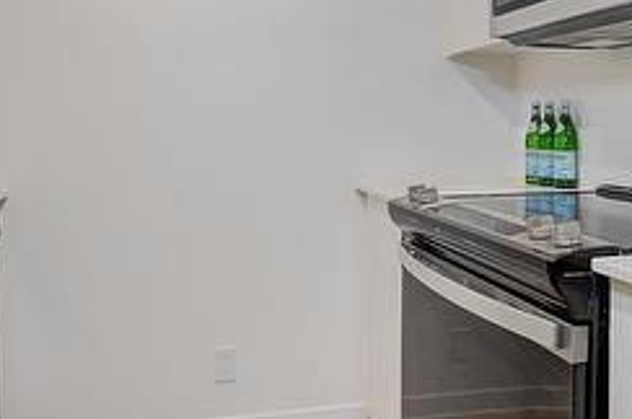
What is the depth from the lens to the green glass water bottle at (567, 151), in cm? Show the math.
Edge pixels: (566, 103), (565, 188)
Real size parallel to the image plane ≈ 28.0 cm
Size in the image = √((566 - 565)² + (188 - 103)²) = 85 px
Focal length ≈ 670 px
Distance from the camera = focal length × real size / size in the image = 670 × 28.0 / 85 = 220.7 cm
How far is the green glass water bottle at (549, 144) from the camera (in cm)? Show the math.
Edge pixels: (550, 103), (545, 186)
Real size parallel to the image plane ≈ 28.1 cm
Size in the image = √((550 - 545)² + (186 - 103)²) = 83 px
Distance from the camera = focal length × real size / size in the image = 670 × 28.1 / 83 = 226.8 cm
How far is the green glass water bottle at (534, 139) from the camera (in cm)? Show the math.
Edge pixels: (534, 102), (534, 186)
Real size parallel to the image plane ≈ 29.2 cm
Size in the image = 186 - 102 = 84 px
Distance from the camera = focal length × real size / size in the image = 670 × 29.2 / 84 = 232.9 cm
